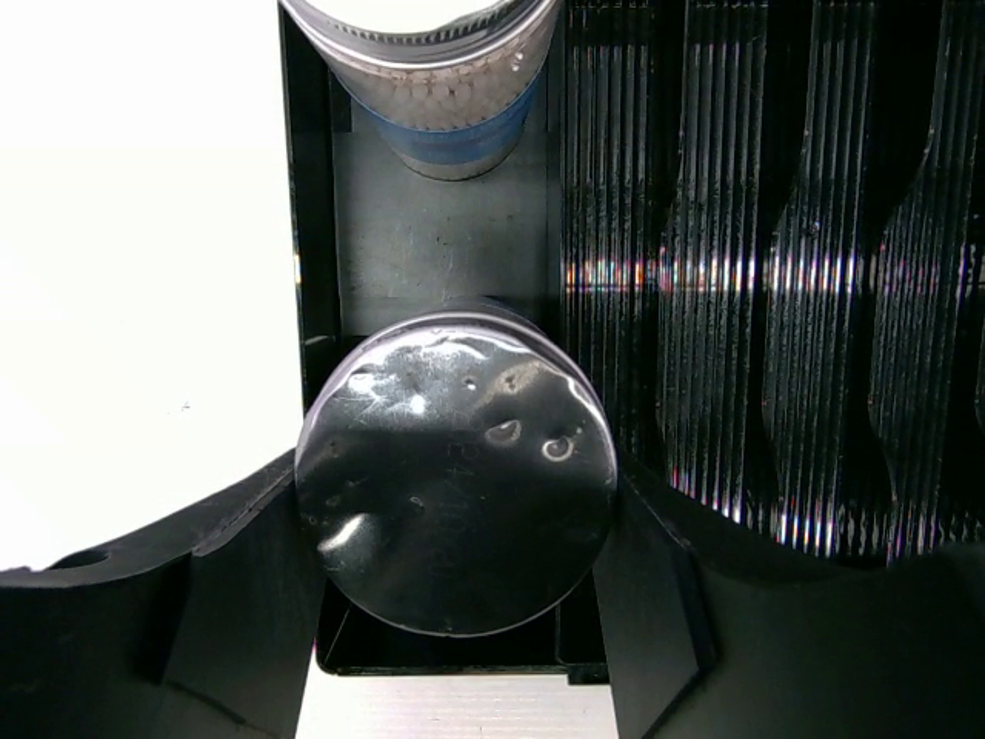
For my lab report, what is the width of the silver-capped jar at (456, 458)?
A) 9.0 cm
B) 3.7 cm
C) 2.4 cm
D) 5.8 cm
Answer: D)
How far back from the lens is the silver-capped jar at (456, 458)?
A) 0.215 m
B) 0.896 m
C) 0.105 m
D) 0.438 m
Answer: C)
